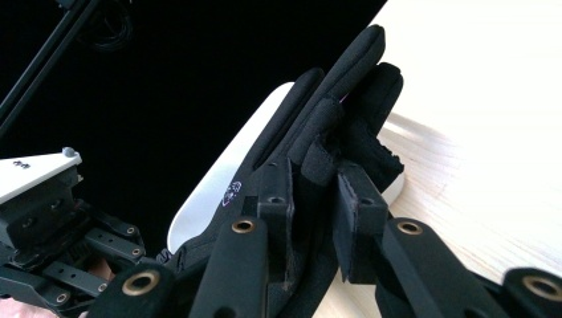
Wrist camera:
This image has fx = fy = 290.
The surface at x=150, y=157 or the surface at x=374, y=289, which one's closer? The surface at x=374, y=289, by the look of it.
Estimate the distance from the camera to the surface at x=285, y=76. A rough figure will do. Close to 106 cm.
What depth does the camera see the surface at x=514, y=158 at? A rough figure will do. Roughly 25 cm.
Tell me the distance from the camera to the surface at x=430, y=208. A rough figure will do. The camera is 28 cm from the surface at x=430, y=208.
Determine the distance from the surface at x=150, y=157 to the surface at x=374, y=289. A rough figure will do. Just about 87 cm.
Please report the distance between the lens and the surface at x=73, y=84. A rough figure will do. Its depth is about 78 cm.
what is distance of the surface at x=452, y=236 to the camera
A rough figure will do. Around 26 cm.
